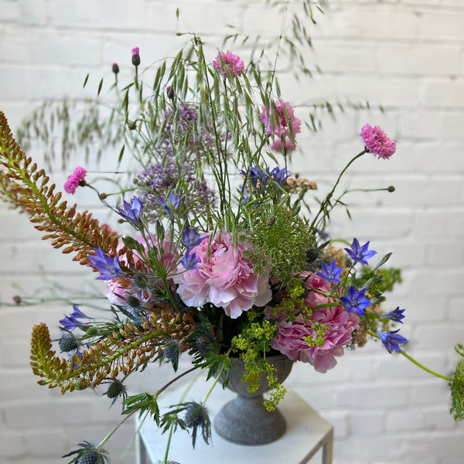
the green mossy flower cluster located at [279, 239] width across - 10 cm.
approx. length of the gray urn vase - 15 cm.
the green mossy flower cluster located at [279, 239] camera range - 99 cm.
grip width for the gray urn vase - 10 cm.
